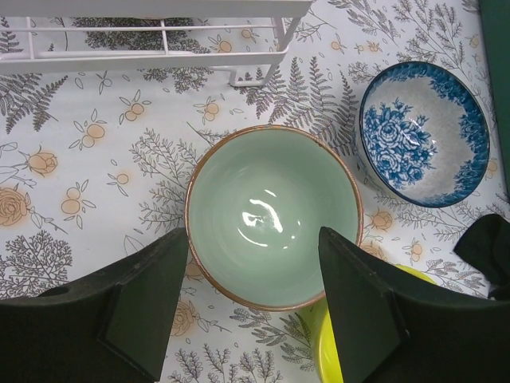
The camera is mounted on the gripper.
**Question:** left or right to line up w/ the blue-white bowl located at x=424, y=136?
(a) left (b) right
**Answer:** b

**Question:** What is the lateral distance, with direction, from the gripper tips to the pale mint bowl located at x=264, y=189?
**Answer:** 0.8 centimetres right

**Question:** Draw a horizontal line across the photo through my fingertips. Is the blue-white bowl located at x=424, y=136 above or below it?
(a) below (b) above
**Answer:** b

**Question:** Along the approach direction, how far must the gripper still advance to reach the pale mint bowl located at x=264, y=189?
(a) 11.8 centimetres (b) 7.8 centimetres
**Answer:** b

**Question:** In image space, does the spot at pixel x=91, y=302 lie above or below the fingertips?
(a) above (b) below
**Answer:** b

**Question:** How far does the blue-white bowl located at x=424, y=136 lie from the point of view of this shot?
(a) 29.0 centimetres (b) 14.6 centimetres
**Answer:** a

